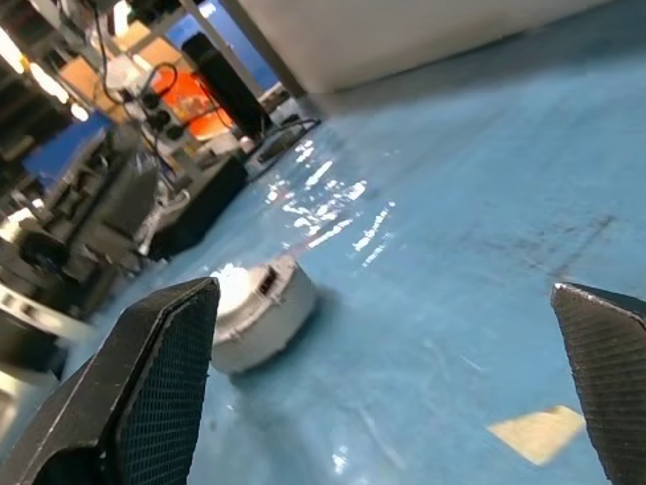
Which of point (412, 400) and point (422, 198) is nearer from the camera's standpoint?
point (412, 400)

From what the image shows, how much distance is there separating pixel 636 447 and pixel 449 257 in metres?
0.247

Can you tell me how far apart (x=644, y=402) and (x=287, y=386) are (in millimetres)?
259

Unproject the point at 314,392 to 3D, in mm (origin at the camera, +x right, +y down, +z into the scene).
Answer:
(-5, 85, 294)

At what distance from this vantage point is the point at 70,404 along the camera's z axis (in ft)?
0.207

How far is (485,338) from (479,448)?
59 mm

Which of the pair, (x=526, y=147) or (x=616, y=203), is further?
(x=526, y=147)

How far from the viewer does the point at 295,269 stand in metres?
0.339

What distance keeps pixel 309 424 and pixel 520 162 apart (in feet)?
0.747

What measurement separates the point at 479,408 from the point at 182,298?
16.5 cm

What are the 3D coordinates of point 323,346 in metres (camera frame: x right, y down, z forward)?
(0.000, 0.066, 0.329)

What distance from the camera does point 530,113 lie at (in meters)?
0.417

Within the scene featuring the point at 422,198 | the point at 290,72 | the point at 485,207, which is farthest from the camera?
the point at 290,72

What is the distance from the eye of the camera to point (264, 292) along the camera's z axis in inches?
12.90

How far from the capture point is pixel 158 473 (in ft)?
0.230

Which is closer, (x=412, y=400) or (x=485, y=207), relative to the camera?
(x=412, y=400)

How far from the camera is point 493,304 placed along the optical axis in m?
0.260

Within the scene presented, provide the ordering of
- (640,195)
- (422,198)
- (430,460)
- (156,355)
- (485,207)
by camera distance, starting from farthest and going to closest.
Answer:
(422,198), (485,207), (640,195), (430,460), (156,355)

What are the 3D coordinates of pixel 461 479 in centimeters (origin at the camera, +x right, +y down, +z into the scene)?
(5.2, 8.9, 19.3)

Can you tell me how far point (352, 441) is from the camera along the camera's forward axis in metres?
0.242

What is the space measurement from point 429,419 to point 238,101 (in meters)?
0.943

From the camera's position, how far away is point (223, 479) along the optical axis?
28.3 cm

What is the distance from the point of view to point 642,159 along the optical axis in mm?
279
